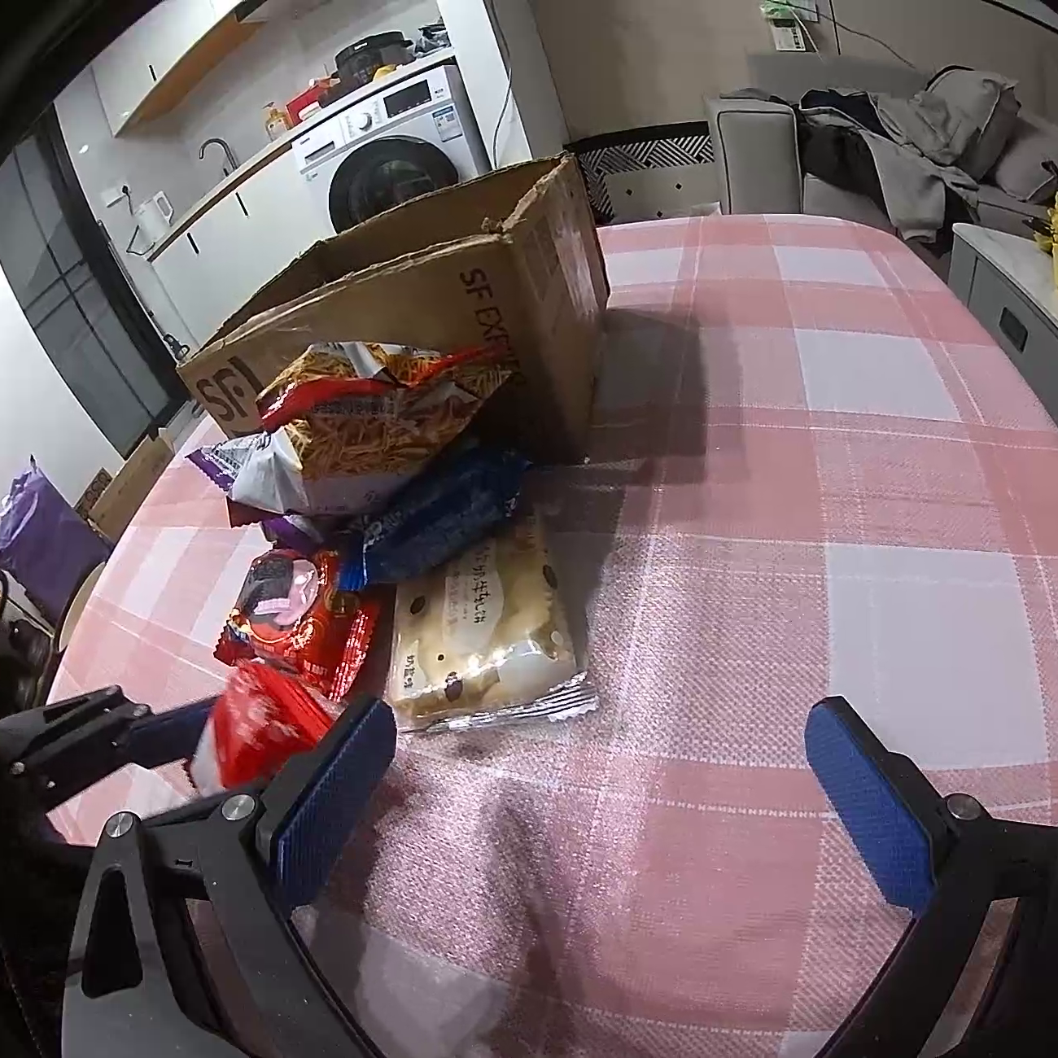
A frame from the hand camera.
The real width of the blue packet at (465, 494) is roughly 34mm.
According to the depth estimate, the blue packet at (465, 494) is 185mm from the camera.
